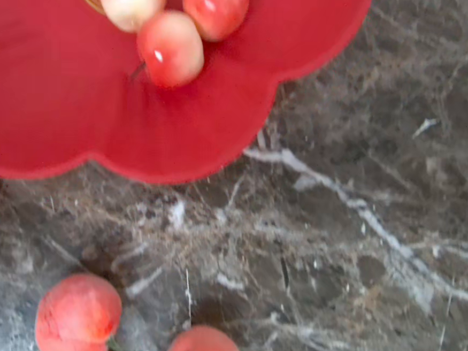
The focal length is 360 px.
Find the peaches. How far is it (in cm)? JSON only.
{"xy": [77, 321], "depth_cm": 16.3}
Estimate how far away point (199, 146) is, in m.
0.16
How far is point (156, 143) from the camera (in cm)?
17.0
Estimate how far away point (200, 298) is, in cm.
20.3
